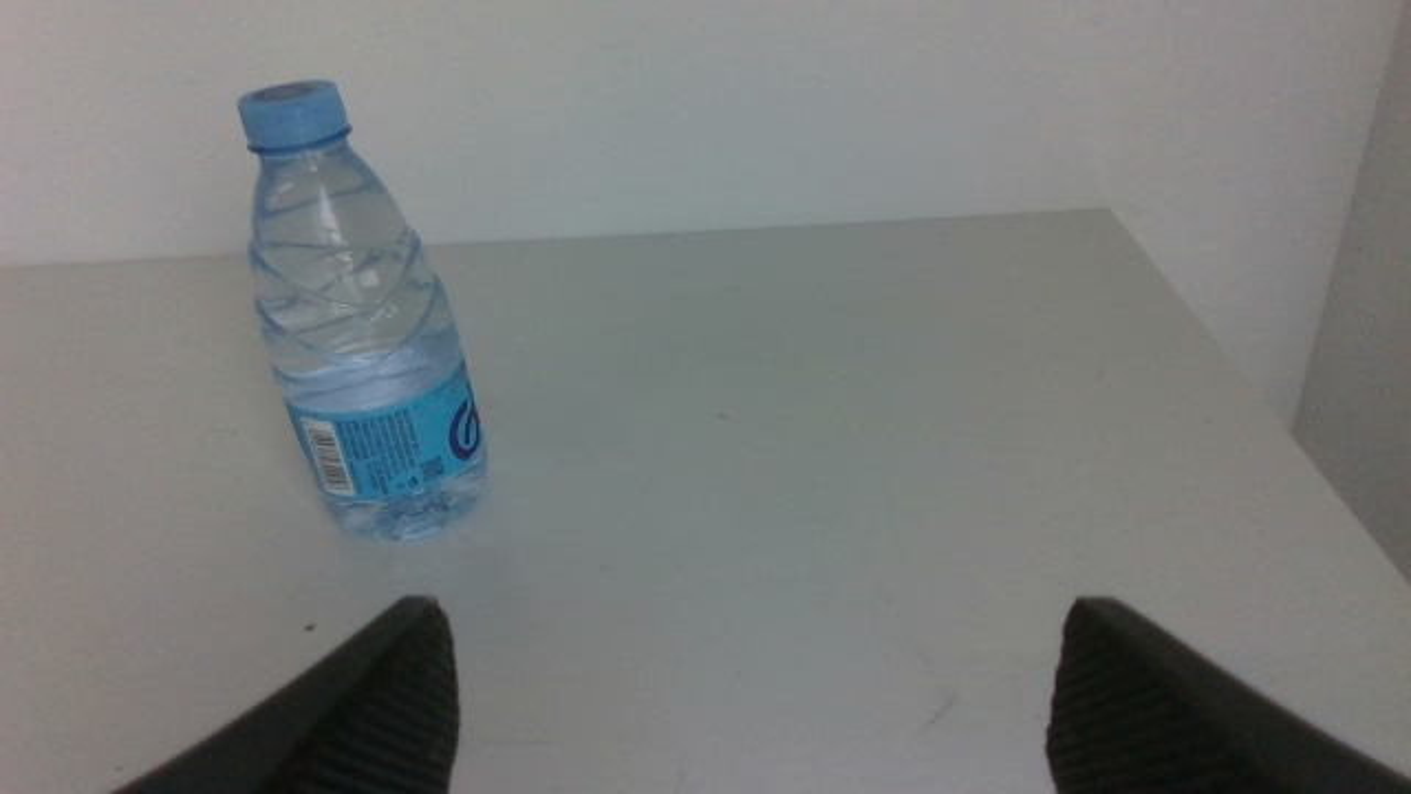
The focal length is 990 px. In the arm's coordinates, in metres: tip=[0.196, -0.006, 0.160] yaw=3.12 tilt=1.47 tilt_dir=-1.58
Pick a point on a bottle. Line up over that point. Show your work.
Bottle: pixel (349, 296)
Where the gripper would land: below the image
Gap right in the image ≈ -0.129 m
Gap up in the image ≈ 0.221 m
Image right, in the arm's axes = (cos(yaw), sin(yaw)) = (cos(3.12), sin(3.12)) = (-1.000, 0.022)
Image up, in the arm's axes = (-sin(yaw), cos(yaw)) = (-0.022, -1.000)
Move = gap right × image right + gap up × image up = -0.129 × (-1.000, 0.022) + 0.221 × (-0.022, -1.000) = (0.124, -0.224) m
Target = tip + move = (0.196, -0.006) + (0.124, -0.224) = (0.320, -0.230) m
Length of the move = √(0.124² + (-0.224)²) = 0.256 m
Lined up to begin with (within 0.02 m)? 0.256 ≥ 0.02, so no
